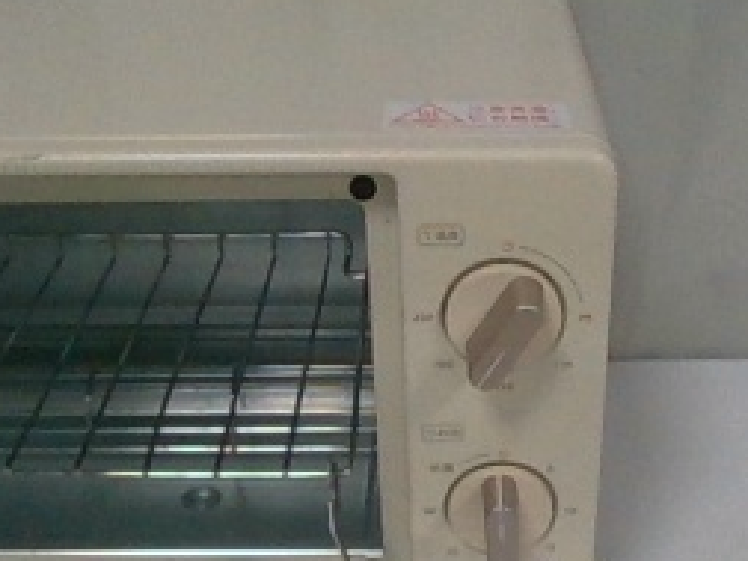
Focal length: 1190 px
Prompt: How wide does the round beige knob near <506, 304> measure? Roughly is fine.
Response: ~3 cm

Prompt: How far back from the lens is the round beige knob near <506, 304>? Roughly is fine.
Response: ~35 cm

